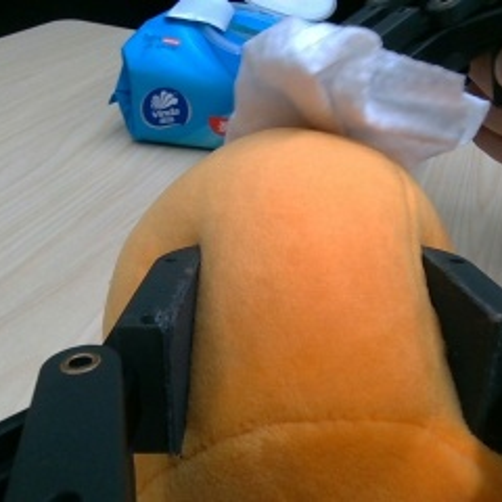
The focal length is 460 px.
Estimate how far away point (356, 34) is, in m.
0.12
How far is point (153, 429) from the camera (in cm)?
7.4
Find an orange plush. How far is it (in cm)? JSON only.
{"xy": [325, 417], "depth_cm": 7.2}
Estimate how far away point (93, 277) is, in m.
0.23
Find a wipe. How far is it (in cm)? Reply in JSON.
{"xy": [321, 80], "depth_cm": 11.6}
